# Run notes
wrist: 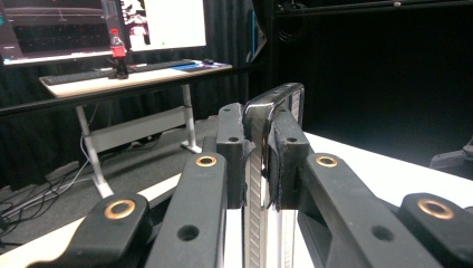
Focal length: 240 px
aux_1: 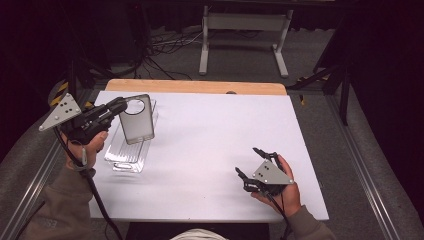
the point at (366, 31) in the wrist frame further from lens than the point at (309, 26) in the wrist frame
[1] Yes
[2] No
[2] No
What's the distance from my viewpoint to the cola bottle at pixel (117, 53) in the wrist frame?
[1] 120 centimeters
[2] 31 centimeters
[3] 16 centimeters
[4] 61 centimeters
[1] 120 centimeters
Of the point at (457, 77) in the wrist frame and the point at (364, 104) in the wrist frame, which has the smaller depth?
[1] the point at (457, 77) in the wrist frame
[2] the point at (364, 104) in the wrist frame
[1] the point at (457, 77) in the wrist frame
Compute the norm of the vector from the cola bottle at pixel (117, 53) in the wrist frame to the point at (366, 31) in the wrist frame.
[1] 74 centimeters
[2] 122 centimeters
[2] 122 centimeters
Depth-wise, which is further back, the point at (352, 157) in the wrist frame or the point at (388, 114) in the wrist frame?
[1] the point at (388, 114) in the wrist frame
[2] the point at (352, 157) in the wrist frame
[1] the point at (388, 114) in the wrist frame
